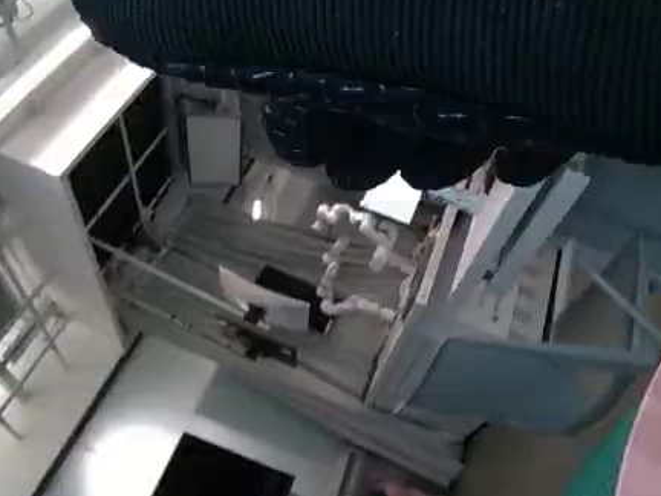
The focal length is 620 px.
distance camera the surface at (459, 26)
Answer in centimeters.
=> The range from the camera to the surface at (459, 26) is 7.4 cm.
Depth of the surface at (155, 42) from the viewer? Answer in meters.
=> The surface at (155, 42) lies at roughly 0.092 m from the camera.
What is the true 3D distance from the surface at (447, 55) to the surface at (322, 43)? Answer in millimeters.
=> Straight-line distance, the surface at (447, 55) to the surface at (322, 43): 17 mm.
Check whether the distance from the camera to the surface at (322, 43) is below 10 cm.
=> Yes.
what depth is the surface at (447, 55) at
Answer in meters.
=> The camera sees the surface at (447, 55) at a depth of 0.075 m.
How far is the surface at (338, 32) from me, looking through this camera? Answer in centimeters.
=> The estimated depth of the surface at (338, 32) from the camera is 7.9 cm.
